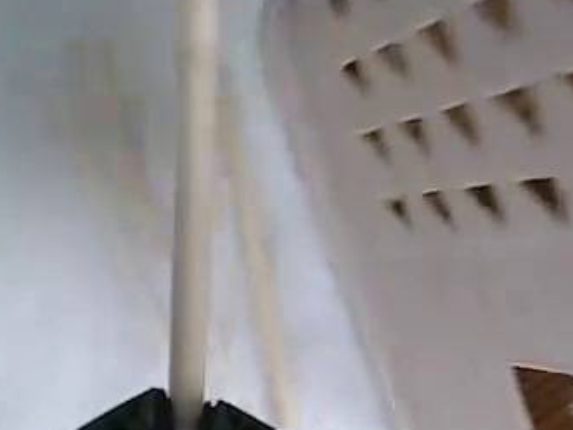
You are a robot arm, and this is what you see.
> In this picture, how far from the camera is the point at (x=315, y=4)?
~205 millimetres
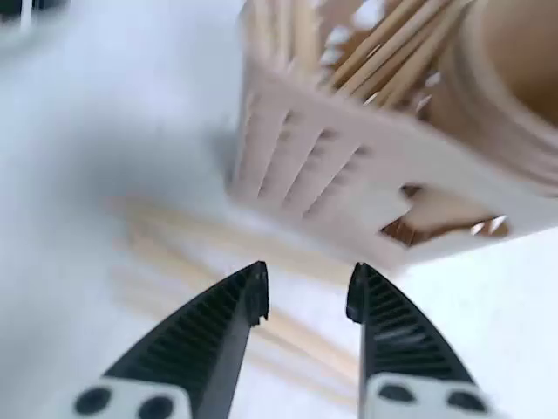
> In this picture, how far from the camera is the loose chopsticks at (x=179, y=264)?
~277 millimetres
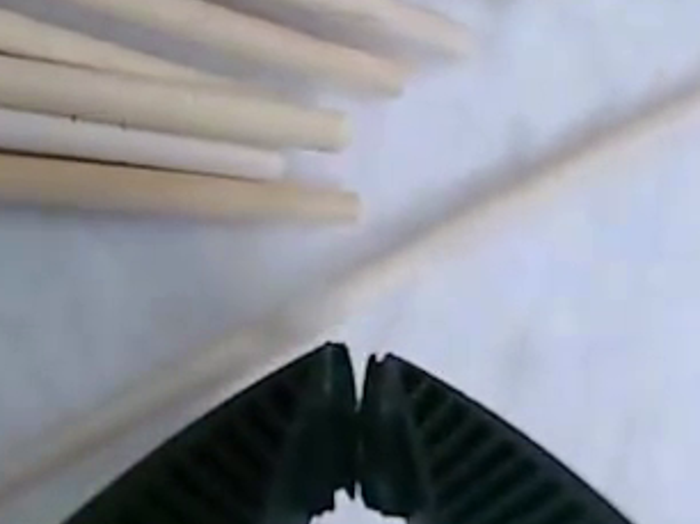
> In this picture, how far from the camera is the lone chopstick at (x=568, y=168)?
~187 millimetres
